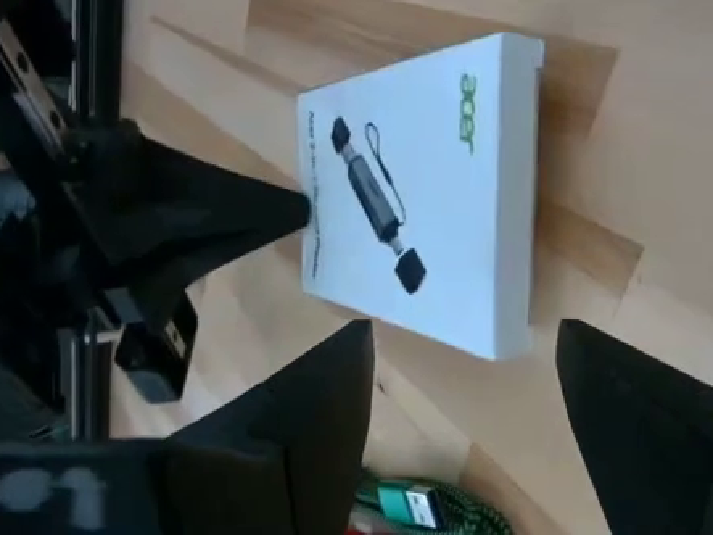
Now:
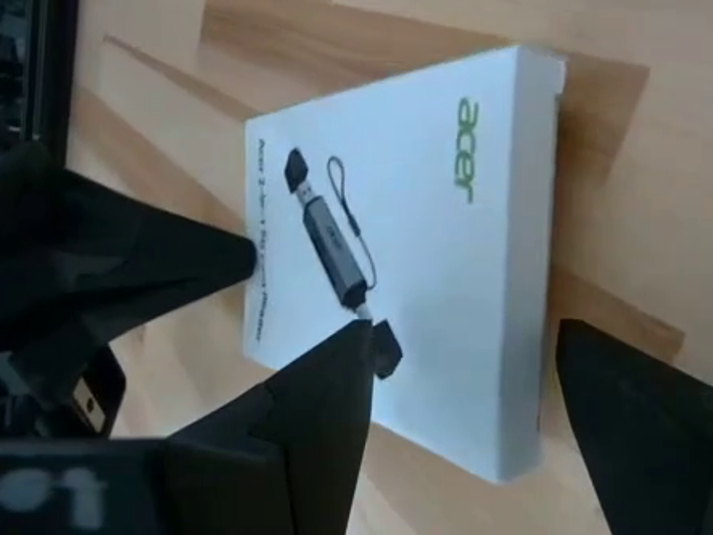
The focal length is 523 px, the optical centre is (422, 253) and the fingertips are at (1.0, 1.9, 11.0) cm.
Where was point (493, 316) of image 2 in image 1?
[490, 239]
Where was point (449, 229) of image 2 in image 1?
[457, 175]
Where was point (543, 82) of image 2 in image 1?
[524, 61]
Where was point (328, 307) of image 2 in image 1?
[369, 242]
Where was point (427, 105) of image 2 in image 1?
[438, 80]
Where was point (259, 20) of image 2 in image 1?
[301, 6]
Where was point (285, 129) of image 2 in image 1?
[330, 102]
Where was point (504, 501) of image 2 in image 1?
[501, 376]
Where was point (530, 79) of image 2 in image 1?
[512, 59]
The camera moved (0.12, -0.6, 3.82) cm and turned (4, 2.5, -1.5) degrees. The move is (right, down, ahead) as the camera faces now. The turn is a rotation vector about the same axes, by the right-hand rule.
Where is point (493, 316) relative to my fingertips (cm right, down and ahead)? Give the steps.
In image 1: (490, 239)
Lens distortion: small
Corrected for the turn = (490, 239) rotated by (-4, -2.5, 1.5) degrees = (467, 277)
Parallax in y = 277 − 316 = -39 px
Pixels from centre = 277 − 253 = 24 px
Depth = (focal length × move down − pixels from centre × move ahead) / parallax = (523 × (-0.6) − 24 × 3.82) / (-39) = (-313.8 − 91.68) / (-39) = -405.48 / (-39) = 10.4 cm
Right of the camera = (x − centre x) × depth / focal length = (493 − 422) × 10.4 / 523 = 1.4 cm
Down from the camera = (y − centre y) × depth / focal length = (316 − 253) × 10.4 / 523 = 1.3 cm
Offset = (right, down, depth) − fingertips = (1.4, 1.3, 10.4) − (1.0, 1.9, 11.0) = (0.4, -0.6, -0.6) cm
Between the fingers? yes
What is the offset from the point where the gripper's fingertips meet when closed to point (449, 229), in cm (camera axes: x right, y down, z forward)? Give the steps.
In image 1: (457, 175)
Lens distortion: small, but the shift is too small to rely on once the turn is undone
Estimated depth ≈ 11.0 cm
Right of the camera = (x − centre x) × depth / focal length = (449 − 422) × 11.0 / 523 = 0.6 cm
Down from the camera = (y − centre y) × depth / focal length = (229 − 253) × 11.0 / 523 = -0.5 cm
Offset = (right, down, depth) − fingertips = (0.6, -0.5, 11.0) − (1.0, 1.9, 11.0) = (-0.4, -2.4, 0.0) cm
Between the fingers? no
